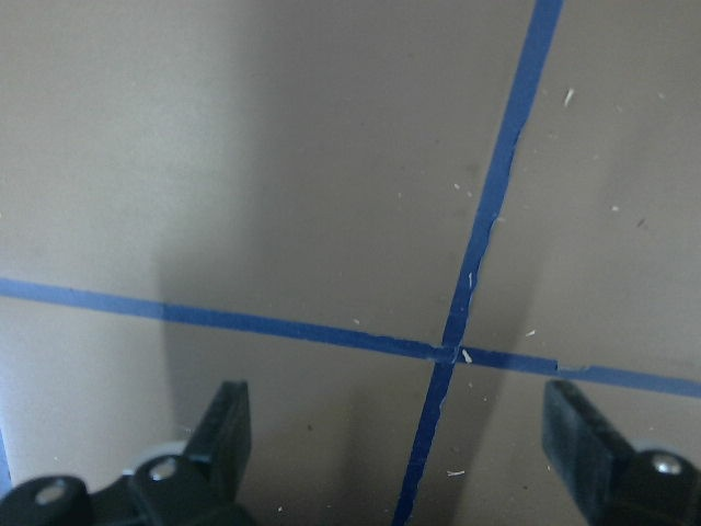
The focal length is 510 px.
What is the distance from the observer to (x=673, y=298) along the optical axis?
23.5 centimetres

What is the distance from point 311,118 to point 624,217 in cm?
13.9

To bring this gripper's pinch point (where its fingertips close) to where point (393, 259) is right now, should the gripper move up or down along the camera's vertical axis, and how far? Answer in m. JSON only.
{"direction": "up", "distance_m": 0.040}

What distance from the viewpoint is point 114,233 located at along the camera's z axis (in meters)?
0.23

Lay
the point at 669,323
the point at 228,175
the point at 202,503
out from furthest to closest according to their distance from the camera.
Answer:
the point at 669,323
the point at 228,175
the point at 202,503

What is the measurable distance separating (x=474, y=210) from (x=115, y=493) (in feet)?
0.56

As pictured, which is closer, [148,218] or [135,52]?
[135,52]

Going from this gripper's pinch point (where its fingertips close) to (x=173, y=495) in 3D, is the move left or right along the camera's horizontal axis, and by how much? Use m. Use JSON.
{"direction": "left", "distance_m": 0.045}

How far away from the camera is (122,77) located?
204 millimetres

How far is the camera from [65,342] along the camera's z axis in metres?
0.26

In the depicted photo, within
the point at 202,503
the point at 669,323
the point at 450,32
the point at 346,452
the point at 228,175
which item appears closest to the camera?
the point at 202,503

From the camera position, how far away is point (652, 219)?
0.720 ft

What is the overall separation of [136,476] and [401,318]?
161mm

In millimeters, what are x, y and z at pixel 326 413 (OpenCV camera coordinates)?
(-17, 81, 272)

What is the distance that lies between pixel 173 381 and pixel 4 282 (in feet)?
0.31

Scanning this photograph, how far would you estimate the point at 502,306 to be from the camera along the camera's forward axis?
9.47 inches

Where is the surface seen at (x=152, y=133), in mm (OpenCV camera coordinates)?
(-86, -53, 213)

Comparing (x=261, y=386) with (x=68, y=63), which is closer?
(x=68, y=63)

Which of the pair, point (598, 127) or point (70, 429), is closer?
point (598, 127)

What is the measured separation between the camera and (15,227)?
0.766 ft

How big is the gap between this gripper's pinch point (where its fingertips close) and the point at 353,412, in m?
0.12

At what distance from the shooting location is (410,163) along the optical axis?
214 millimetres

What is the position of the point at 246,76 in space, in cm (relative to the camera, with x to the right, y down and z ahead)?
(-4.4, -7.3, 20.1)

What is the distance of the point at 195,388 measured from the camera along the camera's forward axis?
268mm

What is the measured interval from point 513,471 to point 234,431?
20.8 centimetres

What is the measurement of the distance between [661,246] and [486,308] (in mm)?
80

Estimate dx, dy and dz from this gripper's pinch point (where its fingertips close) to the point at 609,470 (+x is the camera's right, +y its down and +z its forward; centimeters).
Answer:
(4.1, 0.5, -5.3)
